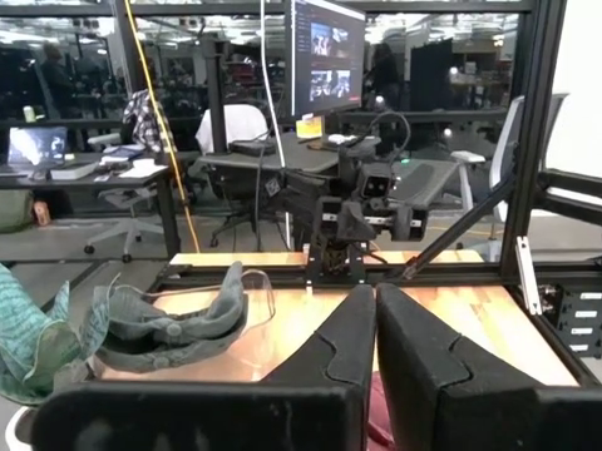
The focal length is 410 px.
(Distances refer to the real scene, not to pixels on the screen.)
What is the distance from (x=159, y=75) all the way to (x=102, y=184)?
178.3 centimetres

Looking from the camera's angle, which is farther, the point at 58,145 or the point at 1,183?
the point at 58,145

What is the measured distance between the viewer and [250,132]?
280.3 centimetres

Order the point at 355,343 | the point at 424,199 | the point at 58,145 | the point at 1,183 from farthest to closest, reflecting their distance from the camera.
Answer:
the point at 58,145 > the point at 1,183 > the point at 424,199 > the point at 355,343

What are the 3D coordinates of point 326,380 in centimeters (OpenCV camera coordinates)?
(0.4, 2.2, 5.7)

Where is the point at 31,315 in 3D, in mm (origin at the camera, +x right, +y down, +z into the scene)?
(-279, 94, 443)

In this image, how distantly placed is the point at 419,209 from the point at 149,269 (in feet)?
8.158

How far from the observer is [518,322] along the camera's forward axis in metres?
0.699

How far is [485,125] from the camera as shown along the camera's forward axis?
337.3 cm

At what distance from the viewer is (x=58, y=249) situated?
10.521 ft

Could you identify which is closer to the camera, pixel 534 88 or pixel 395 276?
pixel 534 88

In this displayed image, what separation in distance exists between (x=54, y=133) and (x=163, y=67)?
1.285 metres

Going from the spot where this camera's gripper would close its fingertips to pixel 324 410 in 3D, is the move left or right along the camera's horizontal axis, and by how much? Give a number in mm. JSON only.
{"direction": "left", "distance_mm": 17}

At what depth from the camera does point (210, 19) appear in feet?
10.382

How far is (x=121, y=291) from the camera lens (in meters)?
0.516

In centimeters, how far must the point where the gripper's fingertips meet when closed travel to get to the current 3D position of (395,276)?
75.6

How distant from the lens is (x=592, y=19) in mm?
2752

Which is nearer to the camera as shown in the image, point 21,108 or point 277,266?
point 277,266

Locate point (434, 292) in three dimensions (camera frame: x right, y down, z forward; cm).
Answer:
(27.3, 13.7, 80.5)

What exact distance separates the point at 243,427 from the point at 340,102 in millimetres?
1521

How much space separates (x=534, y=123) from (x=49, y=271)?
3066 mm

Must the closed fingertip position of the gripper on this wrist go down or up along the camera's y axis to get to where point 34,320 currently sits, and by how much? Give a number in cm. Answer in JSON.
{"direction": "down", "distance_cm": 7.8}

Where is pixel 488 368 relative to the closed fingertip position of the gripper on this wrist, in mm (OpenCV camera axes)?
(9, 1, -50)

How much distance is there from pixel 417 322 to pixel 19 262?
3.568m

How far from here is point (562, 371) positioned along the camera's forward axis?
578mm

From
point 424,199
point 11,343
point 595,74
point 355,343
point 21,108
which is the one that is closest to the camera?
point 355,343

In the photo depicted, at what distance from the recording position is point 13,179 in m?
1.914
